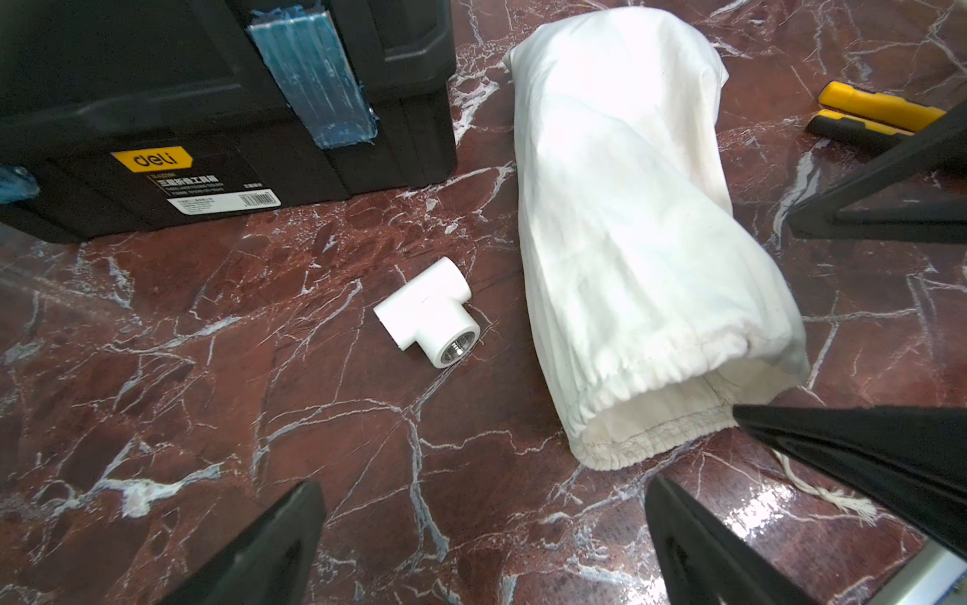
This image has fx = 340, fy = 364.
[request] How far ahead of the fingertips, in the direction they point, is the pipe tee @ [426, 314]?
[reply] About 5.1 in.
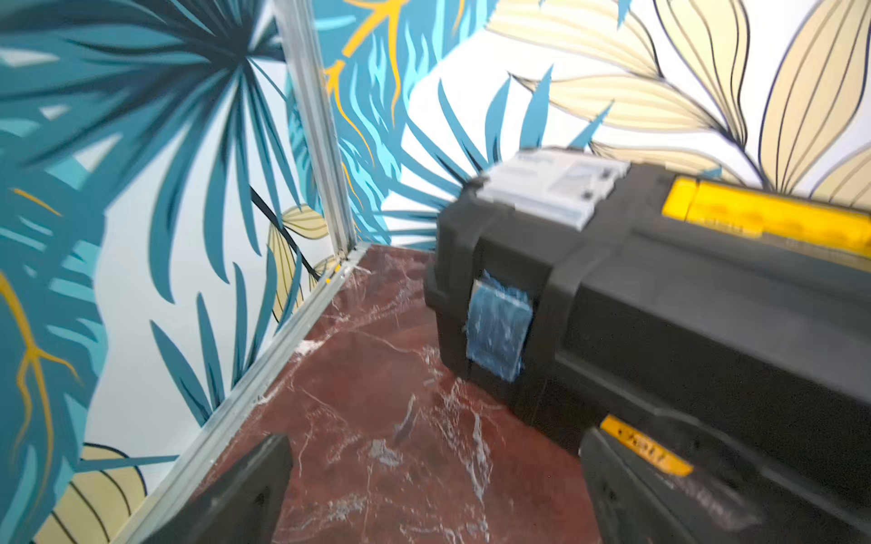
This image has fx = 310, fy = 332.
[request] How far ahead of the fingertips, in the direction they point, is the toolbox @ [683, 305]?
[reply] About 2.7 in.
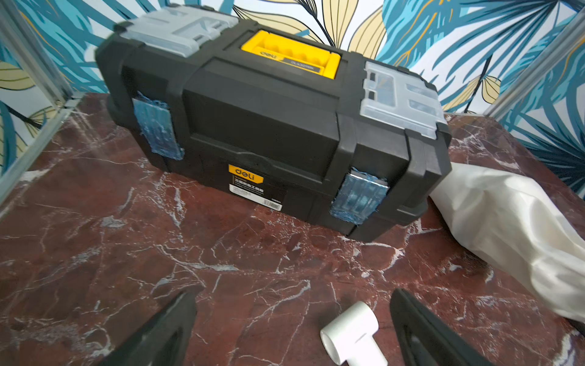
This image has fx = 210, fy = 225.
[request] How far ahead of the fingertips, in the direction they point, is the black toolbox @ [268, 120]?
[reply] About 5.9 in.
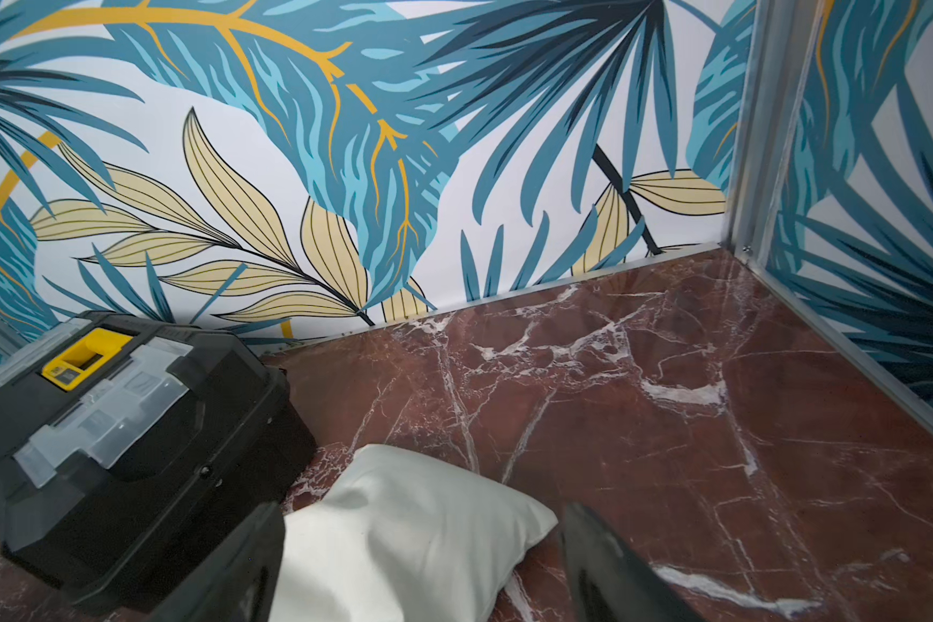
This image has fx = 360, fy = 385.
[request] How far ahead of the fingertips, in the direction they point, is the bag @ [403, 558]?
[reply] About 3.0 in.
